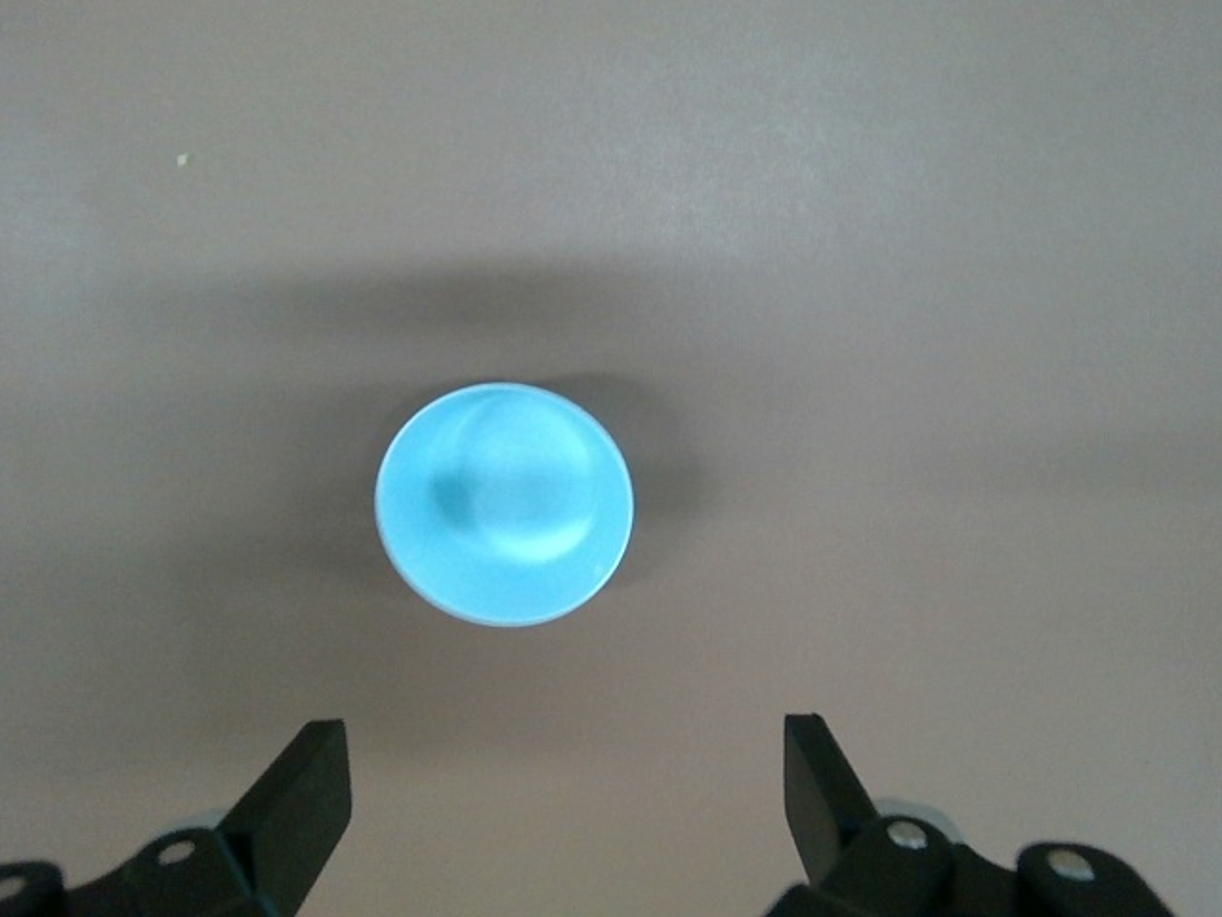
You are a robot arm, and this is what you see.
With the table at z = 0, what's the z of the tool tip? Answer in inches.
roughly 9.1 in
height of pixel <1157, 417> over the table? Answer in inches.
roughly 0.0 in
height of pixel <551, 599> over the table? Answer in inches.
roughly 1.5 in
